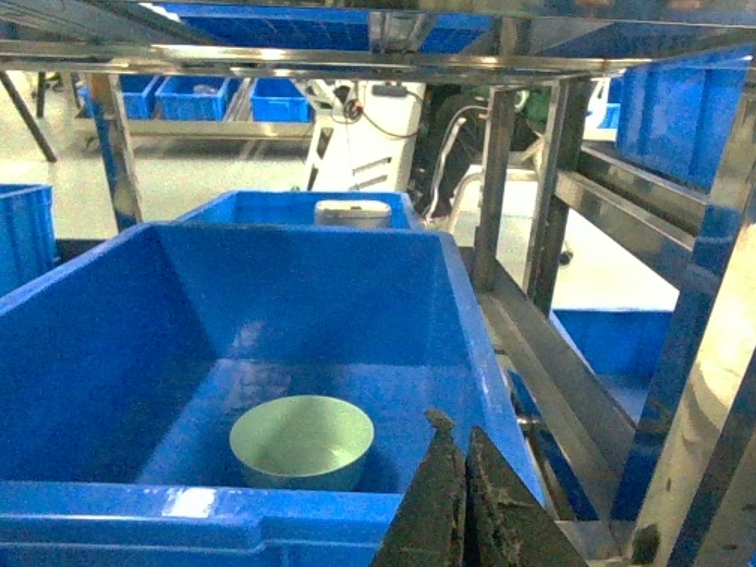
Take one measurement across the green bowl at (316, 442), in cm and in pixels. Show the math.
Physical size ≈ 11.8 cm
Opposite edges: (229, 440), (370, 444)
Apparent size = √((370 - 229)² + (444 - 440)²) = 141 px
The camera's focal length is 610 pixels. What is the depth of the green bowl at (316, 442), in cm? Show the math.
Distance = focal length × physical size / apparent size = 610 × 11.8 / 141 = 51.0 cm
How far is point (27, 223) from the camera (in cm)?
97.6
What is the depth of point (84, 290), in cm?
52.6
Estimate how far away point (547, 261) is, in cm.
105.7
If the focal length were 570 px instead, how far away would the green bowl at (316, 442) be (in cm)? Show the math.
Distance = focal length × physical size / apparent size = 570 × 11.8 / 141 = 47.7 cm
